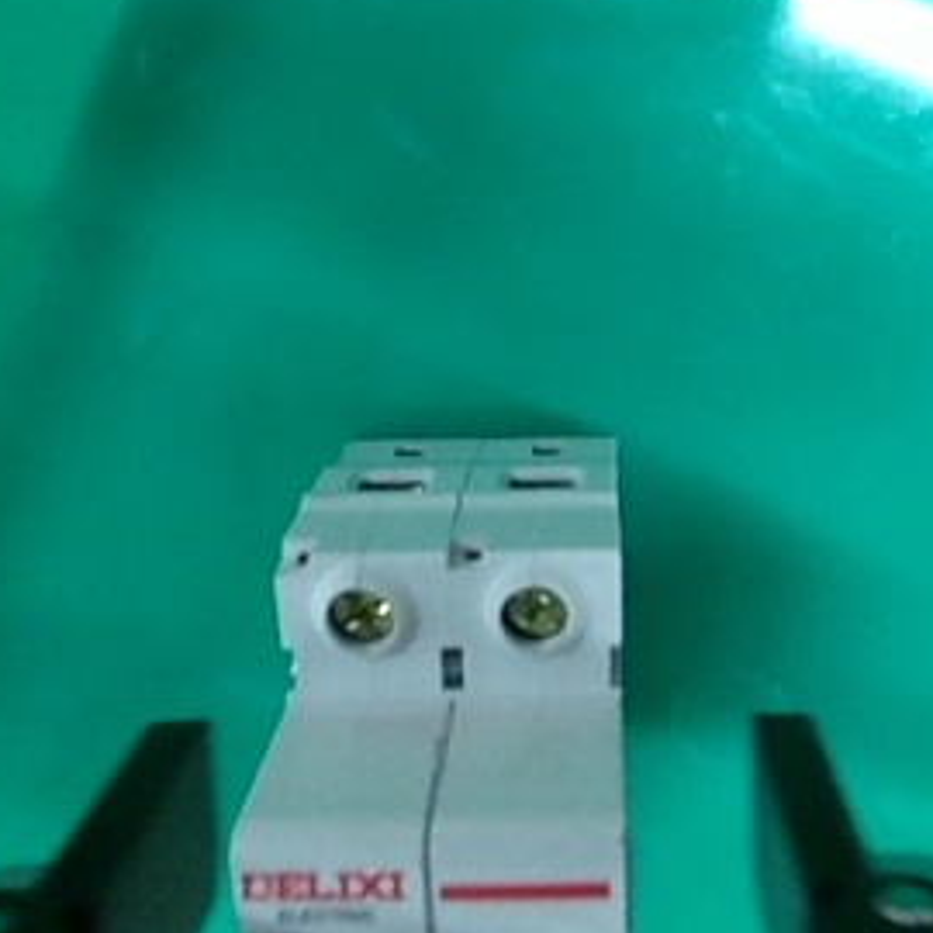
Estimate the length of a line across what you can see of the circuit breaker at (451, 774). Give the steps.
Actual size ≈ 3.5 cm
Edges: (260, 774), (623, 774)
Size in the image = 623 - 260 = 363 px
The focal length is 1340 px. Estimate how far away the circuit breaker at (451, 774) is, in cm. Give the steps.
Depth = focal length × actual size / size in the image = 1340 × 3.5 / 363 = 12.9 cm
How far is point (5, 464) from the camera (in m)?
0.179
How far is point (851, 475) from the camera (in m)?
0.176
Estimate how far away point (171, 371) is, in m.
0.176
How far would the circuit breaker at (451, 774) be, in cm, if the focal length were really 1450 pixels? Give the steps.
Depth = focal length × actual size / size in the image = 1450 × 3.5 / 363 = 14.0 cm
